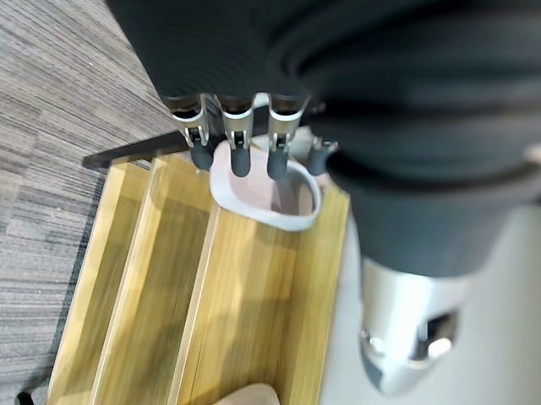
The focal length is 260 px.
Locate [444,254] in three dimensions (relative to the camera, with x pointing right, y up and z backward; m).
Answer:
(0.040, -0.009, -0.063)

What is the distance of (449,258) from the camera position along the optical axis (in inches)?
2.49

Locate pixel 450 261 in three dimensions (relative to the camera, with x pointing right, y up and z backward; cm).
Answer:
(4.2, -1.0, -6.4)

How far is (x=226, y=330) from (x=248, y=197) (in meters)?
0.168

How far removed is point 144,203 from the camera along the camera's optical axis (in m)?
0.404

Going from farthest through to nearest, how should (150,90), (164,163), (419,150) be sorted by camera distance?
(150,90)
(164,163)
(419,150)

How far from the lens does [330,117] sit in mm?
64

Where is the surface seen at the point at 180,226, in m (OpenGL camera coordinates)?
(-0.163, -0.013, -0.444)

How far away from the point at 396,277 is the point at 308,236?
1.232 ft

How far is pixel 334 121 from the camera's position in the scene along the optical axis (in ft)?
0.205

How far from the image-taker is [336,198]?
44.7cm

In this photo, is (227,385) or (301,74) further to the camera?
(227,385)

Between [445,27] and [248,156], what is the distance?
13.5 centimetres

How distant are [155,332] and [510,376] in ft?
1.587

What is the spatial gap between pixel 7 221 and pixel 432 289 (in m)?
0.656

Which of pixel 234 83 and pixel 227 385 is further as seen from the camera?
pixel 227 385

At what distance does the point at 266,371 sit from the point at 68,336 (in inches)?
14.91

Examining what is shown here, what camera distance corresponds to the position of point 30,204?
48.8 cm

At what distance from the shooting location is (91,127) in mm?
556

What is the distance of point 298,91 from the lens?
73 millimetres

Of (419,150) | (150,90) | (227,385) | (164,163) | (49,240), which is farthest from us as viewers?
(150,90)

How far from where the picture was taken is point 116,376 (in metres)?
0.382

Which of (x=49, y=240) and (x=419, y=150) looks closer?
(x=419, y=150)
